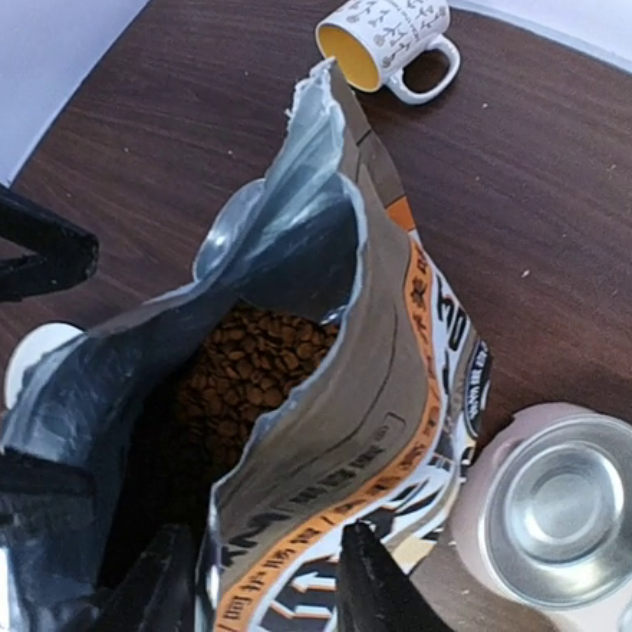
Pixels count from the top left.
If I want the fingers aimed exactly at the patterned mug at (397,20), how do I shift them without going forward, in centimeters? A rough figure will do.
Right 13 cm, up 15 cm.
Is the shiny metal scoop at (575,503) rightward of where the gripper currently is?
Yes.
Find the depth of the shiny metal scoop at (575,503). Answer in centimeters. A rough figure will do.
28 cm.
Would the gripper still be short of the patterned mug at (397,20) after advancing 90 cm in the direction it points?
No.
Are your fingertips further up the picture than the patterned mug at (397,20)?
No.
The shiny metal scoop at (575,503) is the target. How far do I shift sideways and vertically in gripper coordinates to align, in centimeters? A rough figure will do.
Right 23 cm, down 18 cm.
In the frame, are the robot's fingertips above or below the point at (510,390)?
Below.
